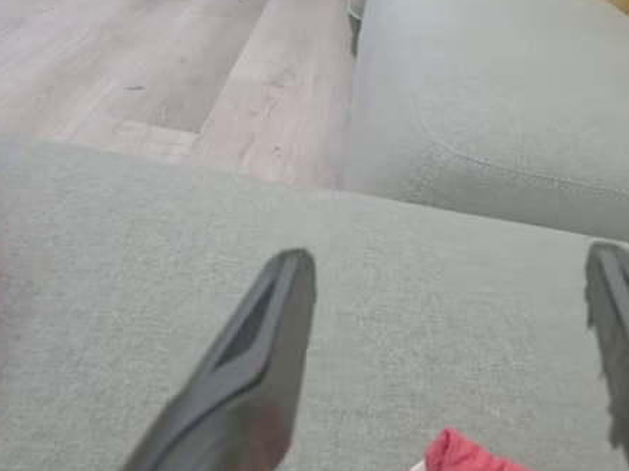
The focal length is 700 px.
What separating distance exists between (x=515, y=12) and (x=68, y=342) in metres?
0.962

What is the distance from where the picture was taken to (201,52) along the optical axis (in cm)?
167.8

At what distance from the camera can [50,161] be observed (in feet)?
1.458

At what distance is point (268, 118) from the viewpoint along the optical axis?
1448 millimetres

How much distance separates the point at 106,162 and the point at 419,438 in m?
0.277

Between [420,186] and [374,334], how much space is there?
359mm

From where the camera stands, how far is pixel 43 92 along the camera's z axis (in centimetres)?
134.8

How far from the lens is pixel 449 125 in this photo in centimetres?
69.2

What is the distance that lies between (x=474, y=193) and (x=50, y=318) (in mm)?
430

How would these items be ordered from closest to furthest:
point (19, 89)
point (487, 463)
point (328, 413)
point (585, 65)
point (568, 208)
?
point (487, 463) → point (328, 413) → point (568, 208) → point (585, 65) → point (19, 89)

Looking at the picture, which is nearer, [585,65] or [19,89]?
[585,65]

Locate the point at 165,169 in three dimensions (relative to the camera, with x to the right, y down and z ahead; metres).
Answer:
(-0.092, -0.042, 0.463)

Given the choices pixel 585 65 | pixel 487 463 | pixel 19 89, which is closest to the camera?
pixel 487 463

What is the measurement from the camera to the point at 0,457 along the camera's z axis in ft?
0.840

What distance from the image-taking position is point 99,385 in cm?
28.7

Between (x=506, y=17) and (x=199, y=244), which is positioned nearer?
(x=199, y=244)

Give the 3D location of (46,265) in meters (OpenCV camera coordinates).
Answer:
(-0.121, 0.013, 0.348)

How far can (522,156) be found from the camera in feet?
2.168

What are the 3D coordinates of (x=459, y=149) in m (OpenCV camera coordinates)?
(0.140, -0.084, 0.665)

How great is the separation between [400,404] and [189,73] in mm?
1364

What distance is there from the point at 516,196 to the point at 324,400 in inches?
16.31

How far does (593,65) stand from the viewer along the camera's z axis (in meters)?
0.899

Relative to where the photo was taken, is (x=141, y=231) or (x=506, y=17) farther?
(x=506, y=17)
